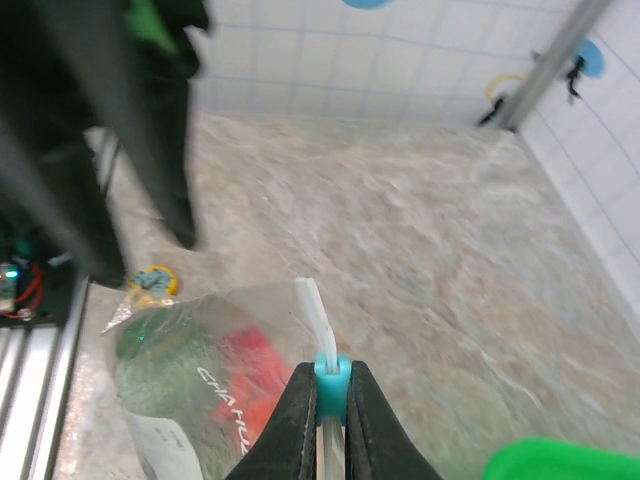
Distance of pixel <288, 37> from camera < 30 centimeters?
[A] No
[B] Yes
A
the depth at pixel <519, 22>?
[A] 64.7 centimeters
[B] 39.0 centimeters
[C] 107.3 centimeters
A
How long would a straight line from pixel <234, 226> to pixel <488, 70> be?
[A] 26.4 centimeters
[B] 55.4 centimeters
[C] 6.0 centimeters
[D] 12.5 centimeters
B
